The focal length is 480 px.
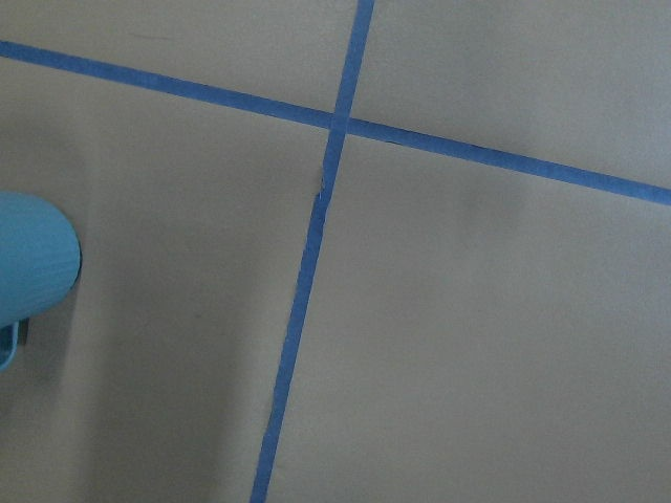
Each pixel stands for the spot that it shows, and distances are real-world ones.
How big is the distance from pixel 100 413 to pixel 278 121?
22.0 centimetres

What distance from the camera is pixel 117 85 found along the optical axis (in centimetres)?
29.8

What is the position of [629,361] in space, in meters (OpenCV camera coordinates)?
(0.193, 0.073, 0.318)

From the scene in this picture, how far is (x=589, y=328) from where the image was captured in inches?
12.43

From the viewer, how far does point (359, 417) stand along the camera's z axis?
317 millimetres

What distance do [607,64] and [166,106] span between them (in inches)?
10.90

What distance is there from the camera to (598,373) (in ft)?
1.044

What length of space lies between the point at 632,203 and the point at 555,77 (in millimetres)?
95

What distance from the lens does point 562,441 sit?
0.321 metres

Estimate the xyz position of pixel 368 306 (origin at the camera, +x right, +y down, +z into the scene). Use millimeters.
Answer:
(20, 36, 311)

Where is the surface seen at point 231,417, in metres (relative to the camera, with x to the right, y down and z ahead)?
(-0.069, 0.109, 0.315)

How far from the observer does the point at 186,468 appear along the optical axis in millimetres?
317

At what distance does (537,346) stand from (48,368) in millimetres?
315

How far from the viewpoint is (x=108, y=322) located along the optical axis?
308 millimetres

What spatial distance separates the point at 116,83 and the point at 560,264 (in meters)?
0.301

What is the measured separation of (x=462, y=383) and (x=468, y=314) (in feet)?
0.148

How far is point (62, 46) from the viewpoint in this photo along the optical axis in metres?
0.295

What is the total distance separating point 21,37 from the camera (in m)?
0.294
